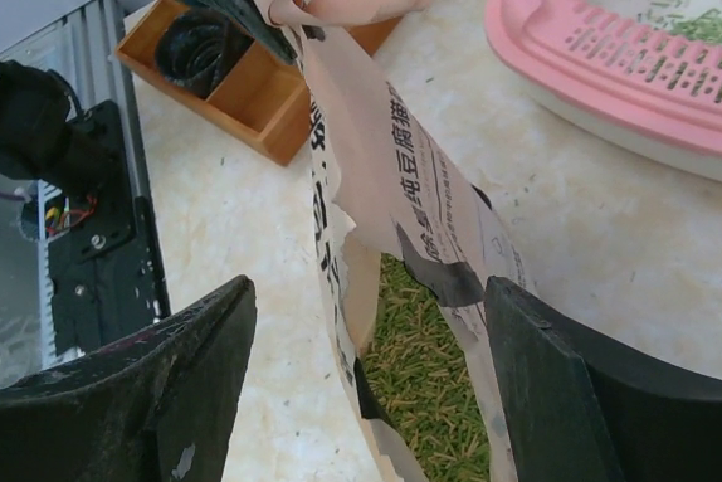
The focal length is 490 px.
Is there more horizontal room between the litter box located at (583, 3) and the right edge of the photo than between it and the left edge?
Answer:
no
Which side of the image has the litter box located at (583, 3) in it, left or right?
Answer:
right
